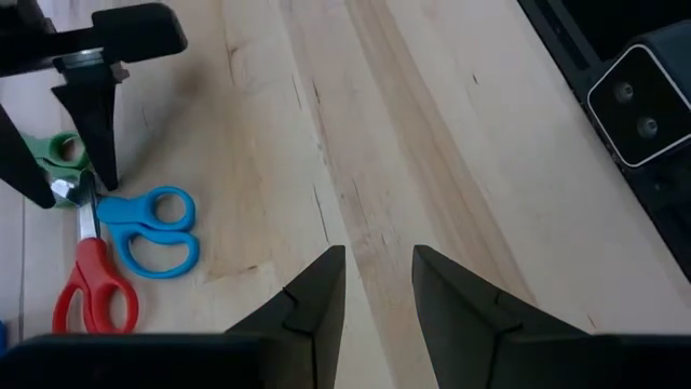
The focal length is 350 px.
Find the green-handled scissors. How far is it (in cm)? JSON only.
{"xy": [66, 169], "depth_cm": 24.5}
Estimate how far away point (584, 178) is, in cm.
17.4
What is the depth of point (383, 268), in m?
0.184
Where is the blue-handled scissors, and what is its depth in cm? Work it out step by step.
Position in the image: (125, 214)
Endpoints: (143, 196), (158, 277)
Size in the image = √((158 − 143)² + (277 − 196)²) = 82 px
Actual size ≈ 5.3 cm
Distance = focal length × actual size / size in the image = 350 × 5.3 / 82 = 22.6 cm
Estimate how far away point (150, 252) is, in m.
0.218
